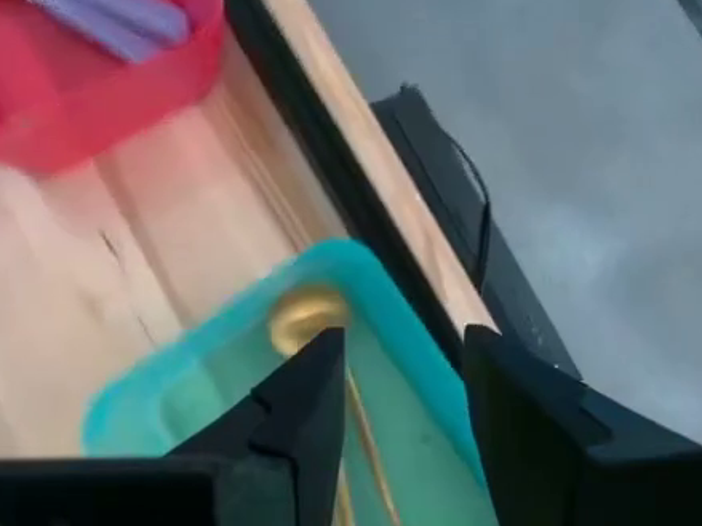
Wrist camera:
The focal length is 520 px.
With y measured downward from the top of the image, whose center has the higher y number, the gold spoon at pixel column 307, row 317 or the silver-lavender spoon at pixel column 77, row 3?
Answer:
The gold spoon.
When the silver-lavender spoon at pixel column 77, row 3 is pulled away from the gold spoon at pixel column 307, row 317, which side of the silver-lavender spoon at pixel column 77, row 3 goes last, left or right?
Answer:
Right.
